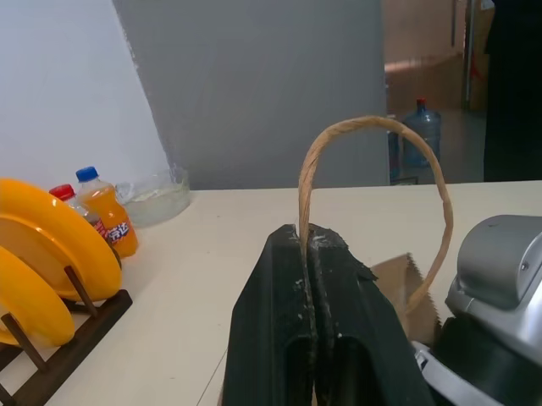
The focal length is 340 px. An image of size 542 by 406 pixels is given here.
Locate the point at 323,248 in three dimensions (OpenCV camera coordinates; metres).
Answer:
(0.012, 0.010, 0.077)

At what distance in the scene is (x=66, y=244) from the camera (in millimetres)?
351

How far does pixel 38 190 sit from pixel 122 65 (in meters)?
0.47

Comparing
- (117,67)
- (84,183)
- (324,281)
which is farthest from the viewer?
(117,67)

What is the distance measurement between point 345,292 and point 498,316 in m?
0.16

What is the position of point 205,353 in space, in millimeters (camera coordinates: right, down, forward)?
(-66, 151, 339)

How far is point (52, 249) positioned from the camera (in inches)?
13.86

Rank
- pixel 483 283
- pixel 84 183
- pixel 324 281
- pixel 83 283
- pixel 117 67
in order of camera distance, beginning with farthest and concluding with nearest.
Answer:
1. pixel 117 67
2. pixel 84 183
3. pixel 83 283
4. pixel 483 283
5. pixel 324 281

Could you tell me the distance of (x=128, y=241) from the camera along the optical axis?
533mm

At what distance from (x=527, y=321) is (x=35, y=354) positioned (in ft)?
1.35

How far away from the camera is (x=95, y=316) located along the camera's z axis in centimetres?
39.4

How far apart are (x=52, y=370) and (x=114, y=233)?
21.5cm

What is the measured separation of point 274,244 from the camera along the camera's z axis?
3.12 inches

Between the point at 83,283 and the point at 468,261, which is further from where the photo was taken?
the point at 83,283

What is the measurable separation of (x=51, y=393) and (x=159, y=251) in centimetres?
24.1

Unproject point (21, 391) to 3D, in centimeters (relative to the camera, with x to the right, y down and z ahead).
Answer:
(-24.2, 18.1, 32.2)

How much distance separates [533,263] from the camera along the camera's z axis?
16.6 cm

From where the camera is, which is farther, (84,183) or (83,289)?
(84,183)

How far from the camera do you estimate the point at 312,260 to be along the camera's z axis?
0.07m

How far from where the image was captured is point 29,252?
14.29 inches

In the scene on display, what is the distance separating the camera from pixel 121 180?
70.6 cm

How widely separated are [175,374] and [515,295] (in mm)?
292

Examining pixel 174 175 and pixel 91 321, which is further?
pixel 174 175
